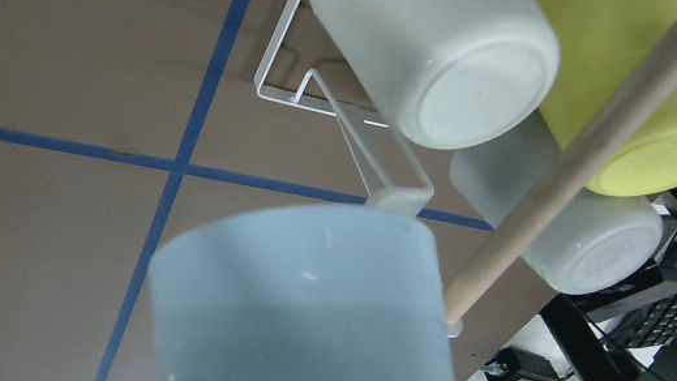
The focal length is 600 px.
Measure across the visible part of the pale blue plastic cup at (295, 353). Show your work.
True size ≈ 5.7 cm
Endpoints: (158, 365), (448, 341)
Size in the image = √((448 − 158)² + (365 − 341)²) = 291 px
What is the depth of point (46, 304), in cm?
49.1
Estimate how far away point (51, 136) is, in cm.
38.2
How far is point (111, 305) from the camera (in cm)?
50.4
